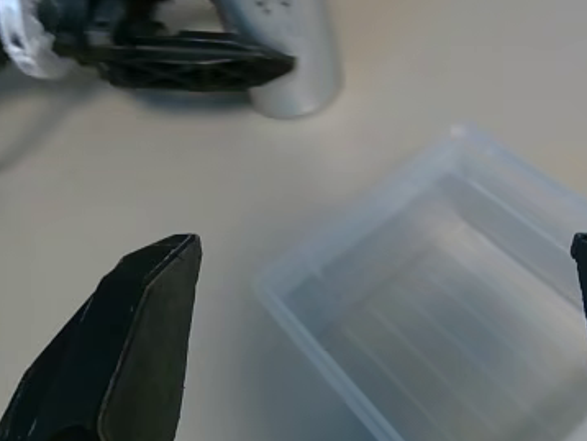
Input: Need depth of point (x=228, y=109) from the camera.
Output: 37.2 cm
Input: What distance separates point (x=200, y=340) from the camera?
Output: 28.1 cm
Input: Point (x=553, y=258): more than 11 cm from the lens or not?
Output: yes
